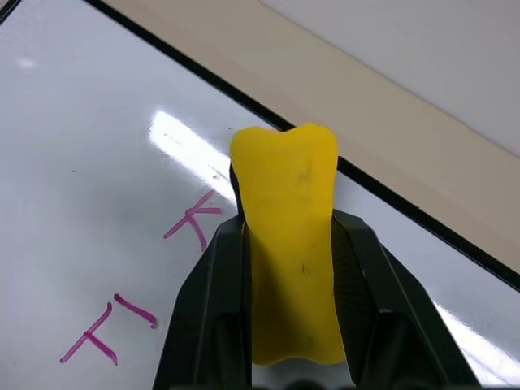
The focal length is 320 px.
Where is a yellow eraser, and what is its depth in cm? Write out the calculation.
Position in the image: (288, 244)
Edges: (283, 133), (292, 357)
Apparent size = sqrt((292 - 283)^2 + (357 - 133)^2) = 224 px
Physical size ≈ 6.5 cm
Distance = focal length * physical size / apparent size = 320 * 6.5 / 224 = 9.3 cm
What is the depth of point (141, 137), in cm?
13.6
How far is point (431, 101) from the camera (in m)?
0.134
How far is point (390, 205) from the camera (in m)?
0.122
